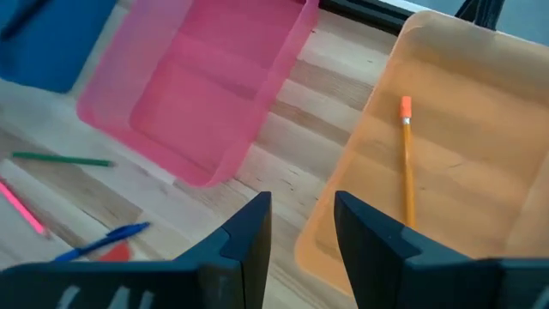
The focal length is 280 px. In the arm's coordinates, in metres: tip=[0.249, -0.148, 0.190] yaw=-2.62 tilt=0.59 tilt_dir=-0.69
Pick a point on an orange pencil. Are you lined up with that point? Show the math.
Orange pencil: pixel (407, 163)
Spot straight below the gripper: (332, 206)
Offset right in the picture ≈ 0.079 m
Offset up in the picture ≈ 0.045 m
Picture right, in the arm's axes = (cos(yaw), sin(yaw)) = (cos(-2.62), sin(-2.62)) = (-0.867, -0.498)
Picture up, in the arm's axes = (-sin(yaw), cos(yaw)) = (0.498, -0.867)
Move = offset right * picture right + offset up * picture up = 0.079 * (-0.867, -0.498) + 0.045 * (0.498, -0.867) = (-0.046, -0.078) m
Target = tip + move = (0.249, -0.148) + (-0.046, -0.078) = (0.203, -0.226) m
Length of the move = sqrt((-0.046)^2 + (-0.078)^2) = 0.091 m
Lined up (within 0.02 m)? 0.091 >= 0.02, so no
